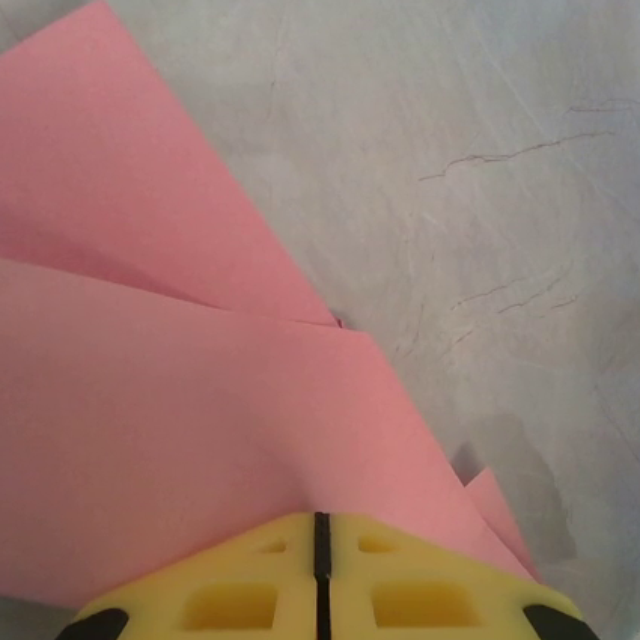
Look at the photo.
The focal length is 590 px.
Query: State the lateral offset of the paper at x=70, y=410 with respect to the gripper tips. Measure in cm. Digits only. Positive means right.
Result: -3.2
Query: From where this photo was taken, how far away is the paper at x=70, y=410 (cm)? Digits only.
Result: 7.4
